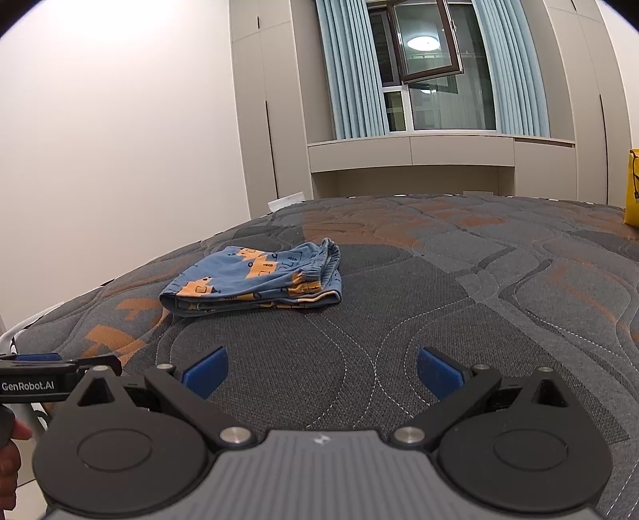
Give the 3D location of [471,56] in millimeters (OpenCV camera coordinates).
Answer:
(1383, -2050, 1932)

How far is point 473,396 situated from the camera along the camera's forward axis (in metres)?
0.068

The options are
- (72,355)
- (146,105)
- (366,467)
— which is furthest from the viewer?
(146,105)

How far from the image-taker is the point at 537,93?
1530 mm

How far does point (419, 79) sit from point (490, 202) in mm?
1593

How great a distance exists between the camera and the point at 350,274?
0.449m

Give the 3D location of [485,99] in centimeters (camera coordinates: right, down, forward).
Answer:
(147.7, -161.2, 204.4)

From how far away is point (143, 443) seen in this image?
46mm

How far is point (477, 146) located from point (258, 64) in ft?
5.500

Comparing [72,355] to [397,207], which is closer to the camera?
[72,355]

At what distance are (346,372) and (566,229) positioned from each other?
749 mm

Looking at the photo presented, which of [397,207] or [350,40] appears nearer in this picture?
[397,207]

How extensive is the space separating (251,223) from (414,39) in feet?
7.798

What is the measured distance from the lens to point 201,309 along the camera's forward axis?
0.369 metres

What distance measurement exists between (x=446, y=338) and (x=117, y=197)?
163.1 cm

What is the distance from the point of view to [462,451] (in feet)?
0.156

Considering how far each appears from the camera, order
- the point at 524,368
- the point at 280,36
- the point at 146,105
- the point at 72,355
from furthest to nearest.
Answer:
the point at 280,36 → the point at 146,105 → the point at 72,355 → the point at 524,368

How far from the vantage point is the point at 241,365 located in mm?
260

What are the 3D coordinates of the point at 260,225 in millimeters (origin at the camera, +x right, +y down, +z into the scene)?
(-212, -178, 993)

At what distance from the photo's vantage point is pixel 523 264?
41.1cm

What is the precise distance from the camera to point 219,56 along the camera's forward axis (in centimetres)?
170.4

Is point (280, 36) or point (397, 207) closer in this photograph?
point (397, 207)

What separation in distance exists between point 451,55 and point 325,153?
4.220ft
